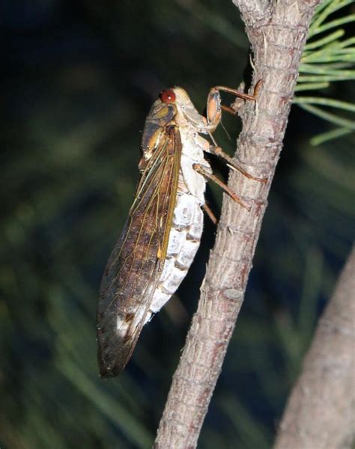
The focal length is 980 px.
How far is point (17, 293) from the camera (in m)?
0.104
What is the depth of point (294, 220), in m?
0.124
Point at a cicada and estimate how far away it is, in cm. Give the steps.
Position in the image: (160, 221)
Opposite edges: (106, 376), (212, 88)
Span in pixels = sqrt((212 - 106)^2 + (376 - 88)^2) = 307 px
Actual span: about 3.4 cm
Distance = focal length * actual span / span in pixels = 980 * 3.4 / 307 = 10.9 cm
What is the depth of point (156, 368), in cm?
11.5
